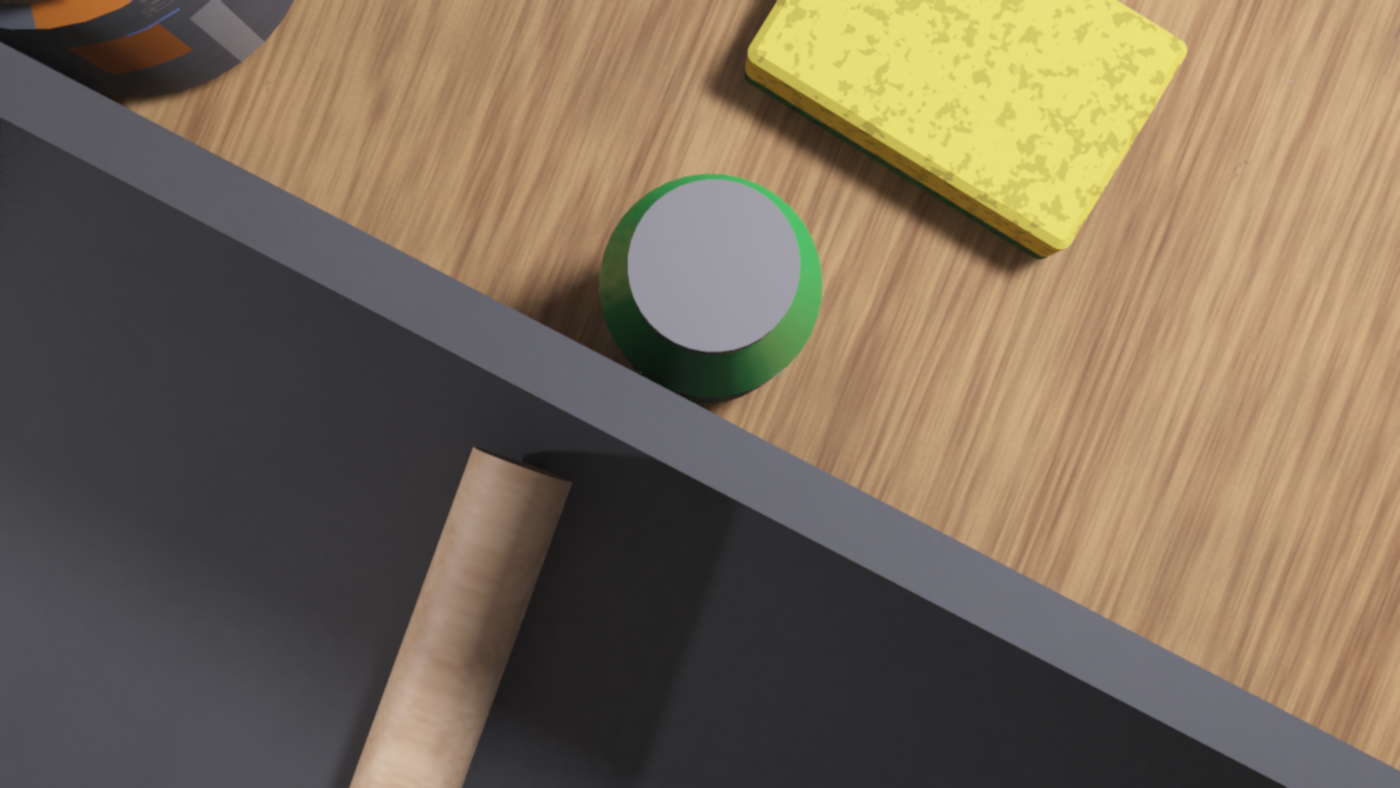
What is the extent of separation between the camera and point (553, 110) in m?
0.43

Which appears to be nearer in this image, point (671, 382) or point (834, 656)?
point (671, 382)

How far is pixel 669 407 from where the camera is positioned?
0.26 m

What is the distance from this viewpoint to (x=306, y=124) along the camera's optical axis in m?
0.43

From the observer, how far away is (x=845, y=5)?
405 millimetres

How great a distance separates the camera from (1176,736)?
426 millimetres

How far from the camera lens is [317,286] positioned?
42.7cm

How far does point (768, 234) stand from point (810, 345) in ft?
0.43

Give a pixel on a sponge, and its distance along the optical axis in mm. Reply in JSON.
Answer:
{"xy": [976, 97], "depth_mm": 405}

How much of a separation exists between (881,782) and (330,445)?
0.519ft

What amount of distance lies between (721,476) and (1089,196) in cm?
17.9

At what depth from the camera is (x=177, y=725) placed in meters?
0.42

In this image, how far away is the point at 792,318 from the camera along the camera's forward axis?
32.6cm

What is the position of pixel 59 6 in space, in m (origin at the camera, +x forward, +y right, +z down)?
(0.351, -0.129, -0.078)

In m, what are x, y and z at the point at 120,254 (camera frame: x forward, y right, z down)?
(0.427, -0.142, -0.034)

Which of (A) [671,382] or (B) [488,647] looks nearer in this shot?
(A) [671,382]

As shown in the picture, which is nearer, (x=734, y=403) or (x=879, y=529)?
(x=879, y=529)

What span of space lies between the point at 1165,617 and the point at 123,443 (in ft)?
0.85
